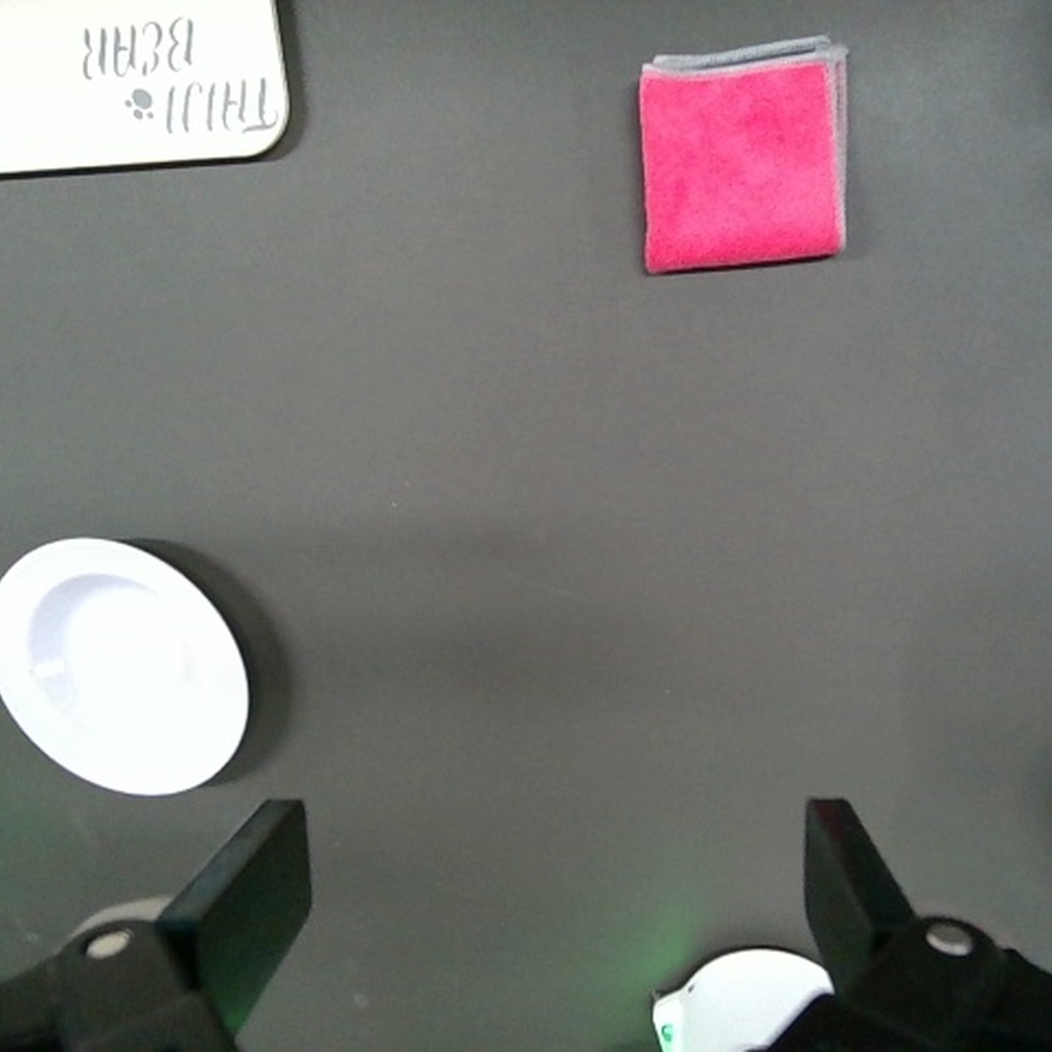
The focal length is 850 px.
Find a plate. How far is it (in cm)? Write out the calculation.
Position in the image: (115, 658)
Edge pixels: (16, 566), (219, 770)
Span in the image = √((219 − 16)² + (770 − 566)²) = 288 px
Real span ≈ 22.0 cm
Depth = focal length × real span ÷ span in the image = 850 × 22.0 ÷ 288 = 64.9 cm
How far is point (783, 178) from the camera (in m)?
0.498
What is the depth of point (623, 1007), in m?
0.714
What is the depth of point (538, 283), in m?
0.554
